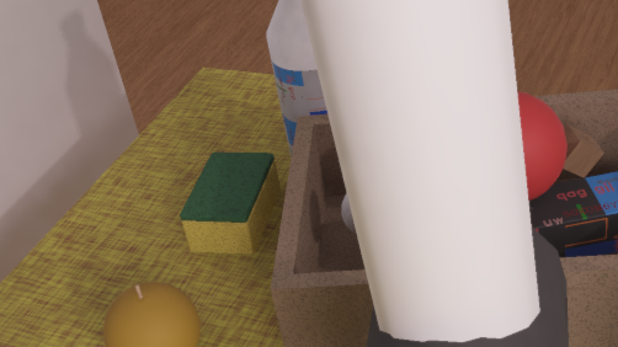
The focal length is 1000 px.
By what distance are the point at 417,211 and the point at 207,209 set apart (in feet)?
1.29

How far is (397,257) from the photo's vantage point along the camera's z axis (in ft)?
1.38

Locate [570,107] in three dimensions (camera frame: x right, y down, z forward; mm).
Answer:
(198, -50, 755)

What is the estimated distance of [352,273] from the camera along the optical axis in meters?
0.64

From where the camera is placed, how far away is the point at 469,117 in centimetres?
37.7

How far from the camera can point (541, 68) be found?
2317 millimetres

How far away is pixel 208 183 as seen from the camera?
0.80 m

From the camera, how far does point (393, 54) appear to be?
14.12 inches

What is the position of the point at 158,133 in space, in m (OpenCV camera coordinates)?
(-0.143, -0.038, 0.949)

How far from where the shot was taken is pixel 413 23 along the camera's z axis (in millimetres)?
350

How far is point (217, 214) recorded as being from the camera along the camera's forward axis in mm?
768

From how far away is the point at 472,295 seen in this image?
427 mm

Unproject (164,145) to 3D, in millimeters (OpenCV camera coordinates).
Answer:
(-135, -26, 931)
